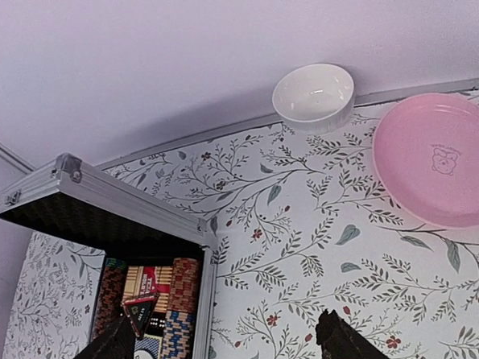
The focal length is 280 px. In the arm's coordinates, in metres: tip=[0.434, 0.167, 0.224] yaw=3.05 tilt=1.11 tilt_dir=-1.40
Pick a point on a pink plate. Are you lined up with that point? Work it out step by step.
Pink plate: at (426, 140)
Spot straight below the gripper: (319, 341)
Offset right in the picture ≈ 0.191 m
Offset up in the picture ≈ 0.201 m
Picture right, in the arm's axes = (cos(yaw), sin(yaw)) = (cos(3.05), sin(3.05)) = (-0.996, 0.091)
Picture up, in the arm's axes = (-sin(yaw), cos(yaw)) = (-0.091, -0.996)
Move = offset right × picture right + offset up × picture up = 0.191 × (-0.996, 0.091) + 0.201 × (-0.091, -0.996) = (-0.209, -0.183) m
New position = tip + move = (0.434, 0.167) + (-0.209, -0.183) = (0.225, -0.016) m
Length of the move = √((-0.209)² + (-0.183)²) = 0.278 m
Lined up (within 0.02 m)? 0.278 ≥ 0.02, so no
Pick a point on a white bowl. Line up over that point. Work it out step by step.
White bowl: at (313, 98)
Spot straight below the gripper: (319, 341)
Offset right in the picture ≈ 0.063 m, after correcting for the viewing angle (in raw pixels, the point is left of the landing spot)
Offset up in the picture ≈ 0.318 m
Picture right, in the arm's axes = (cos(yaw), sin(yaw)) = (cos(3.05), sin(3.05)) = (-0.996, 0.091)
Picture up, in the arm's axes = (-sin(yaw), cos(yaw)) = (-0.091, -0.996)
Move = offset right × picture right + offset up × picture up = 0.063 × (-0.996, 0.091) + 0.318 × (-0.091, -0.996) = (-0.092, -0.311) m
New position = tip + move = (0.434, 0.167) + (-0.092, -0.311) = (0.342, -0.144) m
Length of the move = √((-0.092)² + (-0.311)²) = 0.324 m
Lined up already (within 0.02 m)? 0.324 ≥ 0.02, so no
